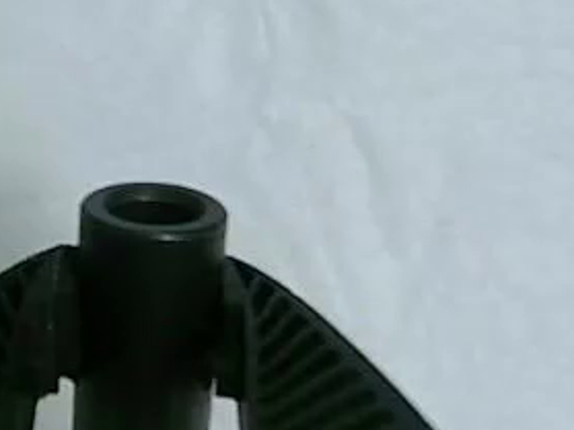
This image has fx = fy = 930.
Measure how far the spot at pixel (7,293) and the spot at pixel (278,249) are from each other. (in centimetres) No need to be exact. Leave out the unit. 7
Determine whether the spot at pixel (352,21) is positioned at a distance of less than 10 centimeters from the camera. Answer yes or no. no
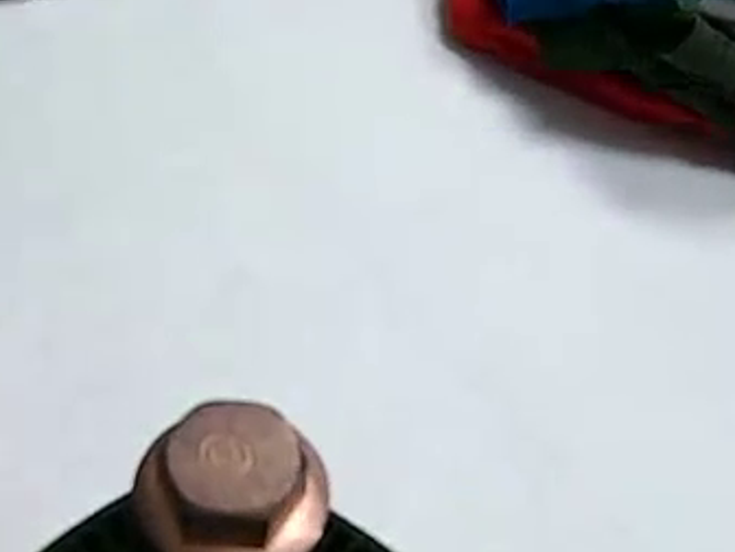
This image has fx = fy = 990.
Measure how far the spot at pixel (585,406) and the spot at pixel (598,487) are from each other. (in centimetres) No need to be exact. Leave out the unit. 3
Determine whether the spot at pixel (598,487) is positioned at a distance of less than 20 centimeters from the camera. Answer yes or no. no
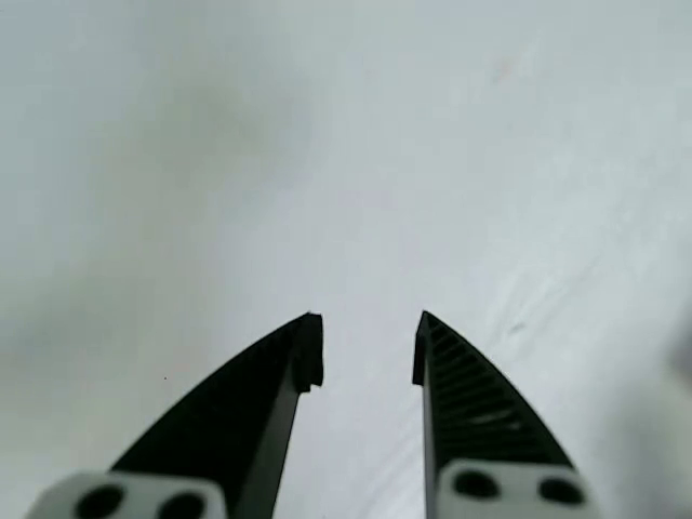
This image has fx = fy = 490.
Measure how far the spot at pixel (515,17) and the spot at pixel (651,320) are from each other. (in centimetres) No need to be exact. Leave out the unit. 21
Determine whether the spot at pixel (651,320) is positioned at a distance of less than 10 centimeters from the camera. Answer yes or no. no
